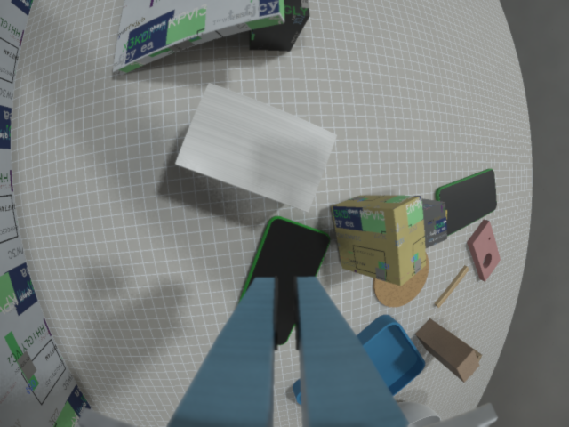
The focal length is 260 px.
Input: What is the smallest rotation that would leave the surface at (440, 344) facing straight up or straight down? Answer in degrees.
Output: 90
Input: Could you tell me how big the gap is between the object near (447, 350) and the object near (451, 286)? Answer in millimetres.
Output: 21
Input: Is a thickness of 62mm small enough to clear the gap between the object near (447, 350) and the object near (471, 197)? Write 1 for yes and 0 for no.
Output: 1
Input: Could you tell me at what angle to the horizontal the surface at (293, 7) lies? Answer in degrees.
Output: 0
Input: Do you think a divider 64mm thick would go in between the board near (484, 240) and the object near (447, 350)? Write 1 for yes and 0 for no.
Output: 1
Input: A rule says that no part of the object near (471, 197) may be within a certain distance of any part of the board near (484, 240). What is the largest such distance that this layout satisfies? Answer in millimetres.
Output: 7
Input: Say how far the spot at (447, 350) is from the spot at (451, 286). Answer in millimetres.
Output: 104
